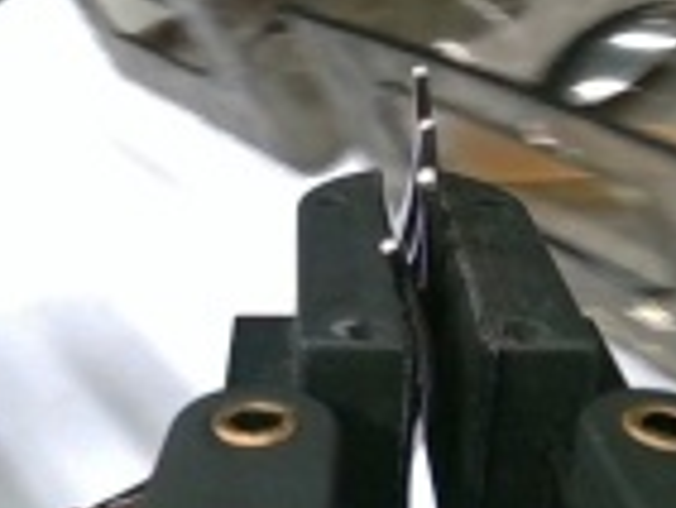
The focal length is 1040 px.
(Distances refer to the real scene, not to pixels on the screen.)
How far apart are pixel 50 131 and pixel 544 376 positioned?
37.3 cm

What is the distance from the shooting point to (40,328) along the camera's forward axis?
13.06 inches

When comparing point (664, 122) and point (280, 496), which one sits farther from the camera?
point (664, 122)

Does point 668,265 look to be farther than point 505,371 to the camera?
Yes

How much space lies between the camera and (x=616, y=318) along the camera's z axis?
0.230 m

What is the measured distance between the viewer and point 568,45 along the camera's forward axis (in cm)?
31.0

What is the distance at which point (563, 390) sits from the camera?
0.078m

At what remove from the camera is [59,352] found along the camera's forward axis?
0.321 m

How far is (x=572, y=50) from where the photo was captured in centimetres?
30.5

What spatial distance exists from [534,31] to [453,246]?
0.249 m

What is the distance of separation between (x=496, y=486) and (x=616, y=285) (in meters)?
0.147

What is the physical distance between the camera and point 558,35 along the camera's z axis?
32.8 cm

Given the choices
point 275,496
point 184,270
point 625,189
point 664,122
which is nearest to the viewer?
point 275,496

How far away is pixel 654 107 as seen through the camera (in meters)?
0.292

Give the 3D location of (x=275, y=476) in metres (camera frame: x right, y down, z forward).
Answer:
(-0.004, 0.014, 0.065)

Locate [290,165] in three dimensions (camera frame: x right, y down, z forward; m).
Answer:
(-0.016, -0.029, 0.336)

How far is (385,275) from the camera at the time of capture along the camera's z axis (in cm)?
8.7

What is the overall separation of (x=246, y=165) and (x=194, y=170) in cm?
2.3

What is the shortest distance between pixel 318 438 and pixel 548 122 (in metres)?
0.137

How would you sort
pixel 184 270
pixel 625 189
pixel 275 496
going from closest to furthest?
1. pixel 275 496
2. pixel 625 189
3. pixel 184 270

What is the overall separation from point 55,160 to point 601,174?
0.264 metres

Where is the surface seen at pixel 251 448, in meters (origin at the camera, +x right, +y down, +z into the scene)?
(-0.006, 0.012, 0.068)
